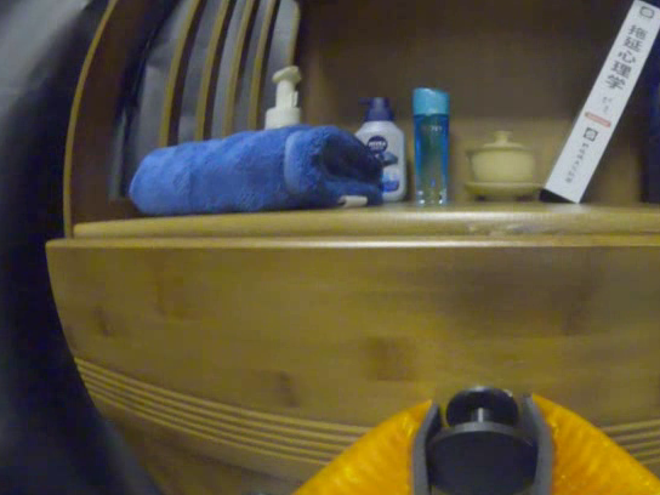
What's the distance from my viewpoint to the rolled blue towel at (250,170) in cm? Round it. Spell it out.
twenty-five centimetres
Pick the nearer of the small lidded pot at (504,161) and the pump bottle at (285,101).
the small lidded pot
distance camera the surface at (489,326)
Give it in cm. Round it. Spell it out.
fourteen centimetres
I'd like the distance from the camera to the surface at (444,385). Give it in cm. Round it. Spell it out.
fifteen centimetres
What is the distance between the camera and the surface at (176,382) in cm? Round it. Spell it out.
twenty-one centimetres
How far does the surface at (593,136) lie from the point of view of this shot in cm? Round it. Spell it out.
twenty-six centimetres
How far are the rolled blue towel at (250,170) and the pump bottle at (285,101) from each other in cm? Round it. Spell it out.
twenty-seven centimetres
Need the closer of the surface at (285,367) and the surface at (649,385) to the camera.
the surface at (649,385)
